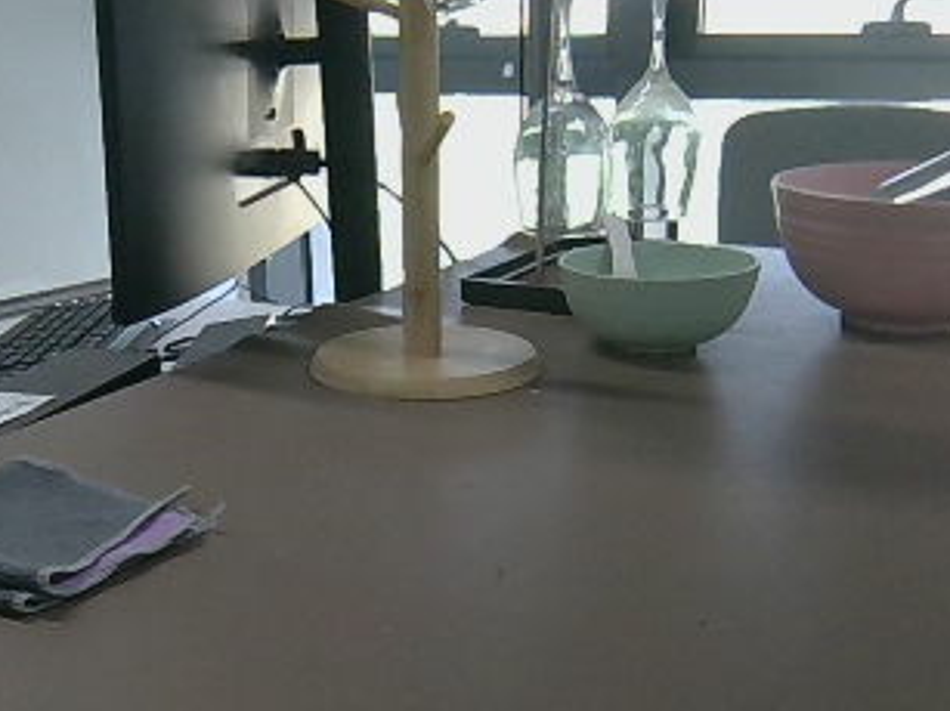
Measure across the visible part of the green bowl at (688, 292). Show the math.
Actual size ≈ 11.6 cm
Opposite edges: (567, 298), (747, 298)
Apparent size = 747 − 567 = 180 px
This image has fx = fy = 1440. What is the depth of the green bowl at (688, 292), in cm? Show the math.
Depth = focal length × actual size / apparent size = 1440 × 11.6 / 180 = 92.8 cm
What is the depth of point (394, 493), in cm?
72.7
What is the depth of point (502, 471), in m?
0.75
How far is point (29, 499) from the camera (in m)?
0.69
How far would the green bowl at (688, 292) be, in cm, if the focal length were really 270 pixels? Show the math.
Depth = focal length × actual size / apparent size = 270 × 11.6 / 180 = 17.4 cm
